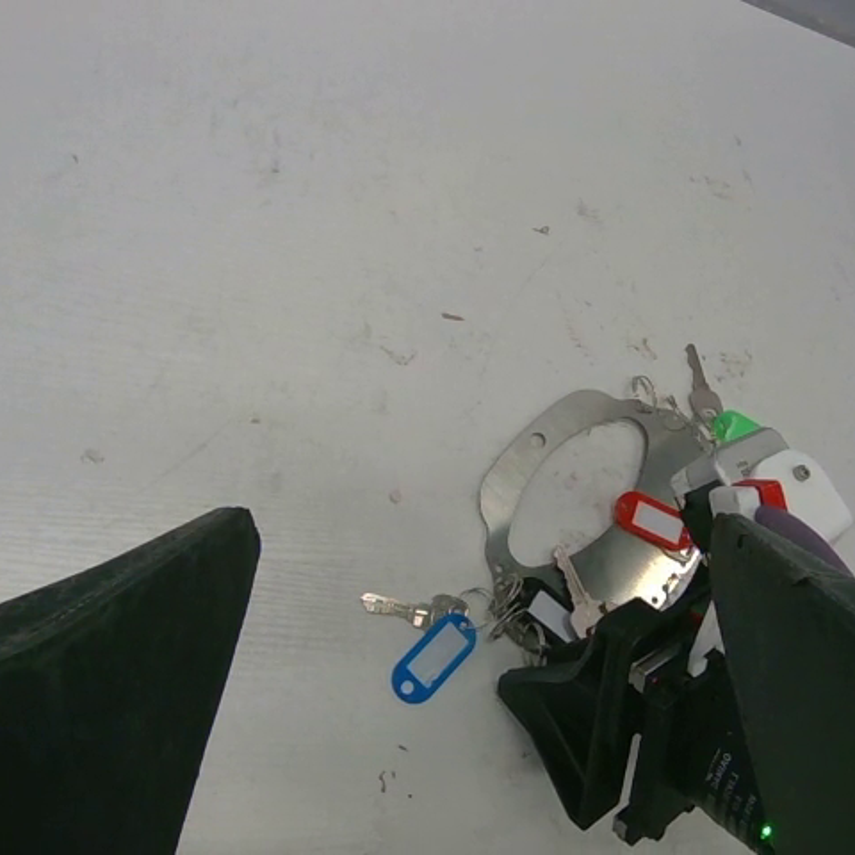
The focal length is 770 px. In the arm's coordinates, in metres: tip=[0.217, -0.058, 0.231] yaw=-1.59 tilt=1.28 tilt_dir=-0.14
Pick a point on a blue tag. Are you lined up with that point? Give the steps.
Blue tag: pixel (424, 668)
Going straight down, the gripper lands at: (298, 642)
Offset right in the image ≈ 0.060 m
Offset up in the image ≈ -0.009 m
Image right, in the arm's axes = (cos(yaw), sin(yaw)) = (cos(-1.59), sin(-1.59)) = (-0.019, -1.000)
Image up, in the arm's axes = (-sin(yaw), cos(yaw)) = (1.000, -0.019)
Move = offset right × image right + offset up × image up = 0.060 × (-0.019, -1.000) + (-0.009) × (1.000, -0.019) = (-0.010, -0.060) m
Goal = tip + move = (0.217, -0.058) + (-0.010, -0.060) = (0.207, -0.118) m
Length of the move = √((-0.010)² + (-0.060)²) = 0.061 m
Lined up (within 0.02 m)? 0.061 ≥ 0.02, so no
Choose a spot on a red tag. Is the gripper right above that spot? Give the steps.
Red tag: pixel (645, 517)
Going straight down, the gripper lands at: (298, 642)
Offset right in the image ≈ 0.183 m
Offset up in the image ≈ 0.078 m
Image right, in the arm's axes = (cos(yaw), sin(yaw)) = (cos(-1.59), sin(-1.59)) = (-0.019, -1.000)
Image up, in the arm's axes = (-sin(yaw), cos(yaw)) = (1.000, -0.019)
Move = offset right × image right + offset up × image up = 0.183 × (-0.019, -1.000) + 0.078 × (1.000, -0.019) = (0.075, -0.184) m
Goal = tip + move = (0.217, -0.058) + (0.075, -0.184) = (0.292, -0.242) m
Length of the move = √(0.075² + (-0.184)²) = 0.199 m
Lined up (within 0.02 m)? 0.199 ≥ 0.02, so no
